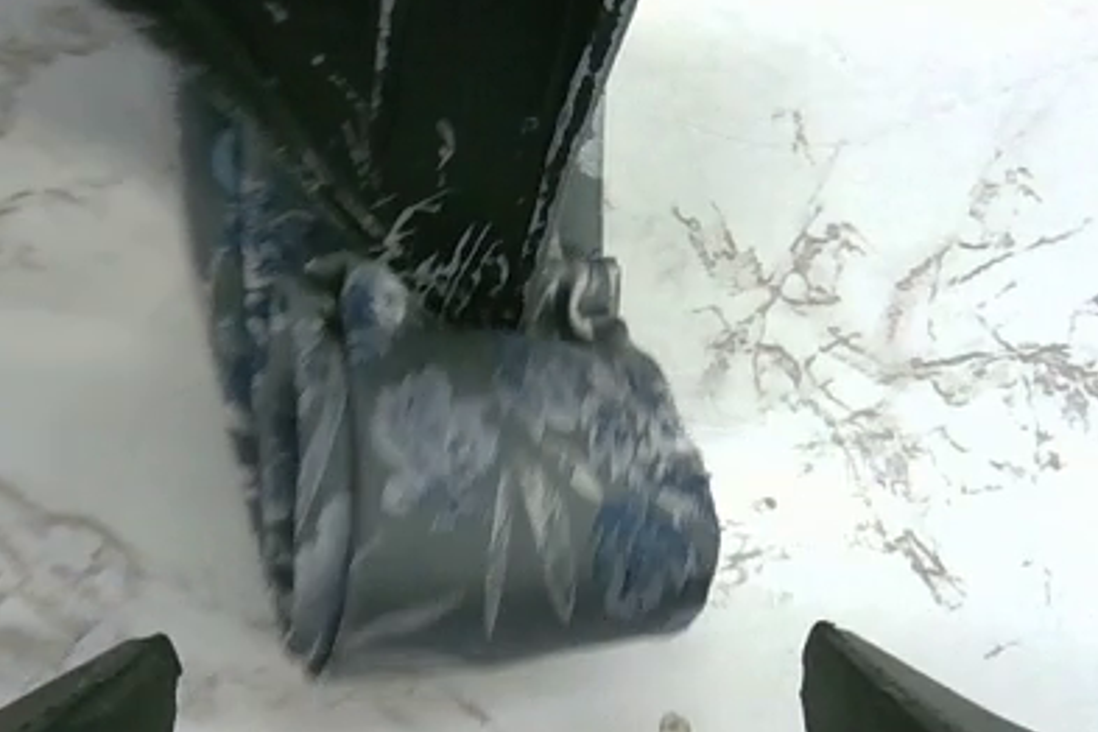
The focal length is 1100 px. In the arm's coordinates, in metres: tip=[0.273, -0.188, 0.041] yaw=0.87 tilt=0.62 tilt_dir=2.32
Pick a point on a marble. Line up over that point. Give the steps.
Marble: at (993, 163)
Going straight down, the gripper lands at: (484, 661)
Gap right in the image ≈ 0.085 m
Gap up in the image ≈ 0.067 m
Image right, in the arm's axes = (cos(yaw), sin(yaw)) = (cos(0.87), sin(0.87)) = (0.645, 0.764)
Image up, in the arm's axes = (-sin(yaw), cos(yaw)) = (-0.764, 0.645)
Move = gap right · image right + gap up · image up = 0.085 · (0.645, 0.764) + 0.067 · (-0.764, 0.645) = (0.004, 0.108) m
Target = tip + move = (0.273, -0.188) + (0.004, 0.108) = (0.277, -0.080) m
Length of the move = √(0.004² + 0.108²) = 0.108 m
Already lined up (within 0.02 m)? 0.108 ≥ 0.02, so no
